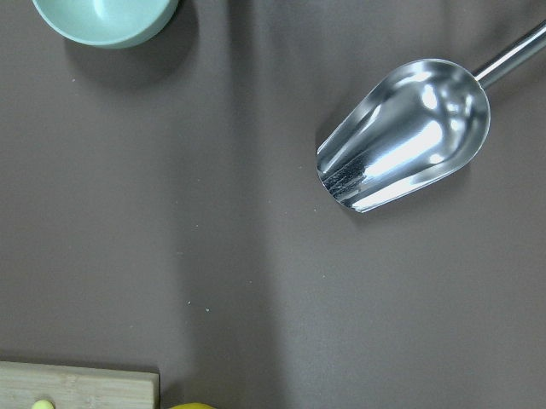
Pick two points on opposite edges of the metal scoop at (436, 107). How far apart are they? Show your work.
Physical span ~ 9.5 cm
Edge pixels: (413, 61), (465, 164)
Span in pixels = sqrt((465 - 413)**2 + (164 - 61)**2) = 115 px
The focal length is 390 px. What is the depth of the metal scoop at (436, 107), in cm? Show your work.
Distance = focal length * physical span / span in pixels = 390 * 9.5 / 115 = 32.2 cm
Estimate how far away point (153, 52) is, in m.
0.38
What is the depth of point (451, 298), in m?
0.36
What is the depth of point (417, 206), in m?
0.36
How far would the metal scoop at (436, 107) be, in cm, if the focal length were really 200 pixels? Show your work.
Distance = focal length * physical span / span in pixels = 200 * 9.5 / 115 = 16.5 cm
